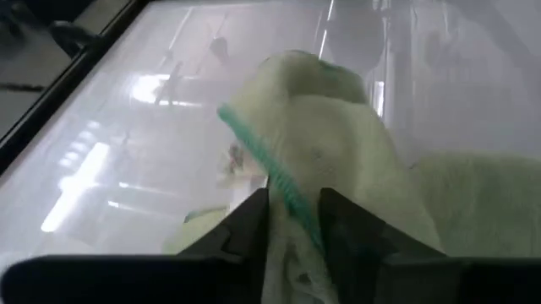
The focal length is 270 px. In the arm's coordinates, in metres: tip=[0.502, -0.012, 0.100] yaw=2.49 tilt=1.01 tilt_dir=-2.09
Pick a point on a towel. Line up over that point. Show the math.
Towel: pixel (321, 160)
Going straight down, the gripper lands at: (297, 202)
Offset right in the picture ≈ 0.011 m
Offset up in the picture ≈ 0.016 m
Picture right, in the arm's axes = (cos(yaw), sin(yaw)) = (cos(2.49), sin(2.49)) = (-0.795, 0.606)
Picture up, in the arm's axes = (-sin(yaw), cos(yaw)) = (-0.606, -0.795)
Move = offset right · picture right + offset up · picture up = 0.011 · (-0.795, 0.606) + 0.016 · (-0.606, -0.795) = (-0.018, -0.006) m
Target = tip + move = (0.502, -0.012) + (-0.018, -0.006) = (0.484, -0.018) m
Distance to move = √((-0.018)² + (-0.006)²) = 0.019 m
Lined up before the move (within 0.02 m)? 0.019 < 0.02, so yes
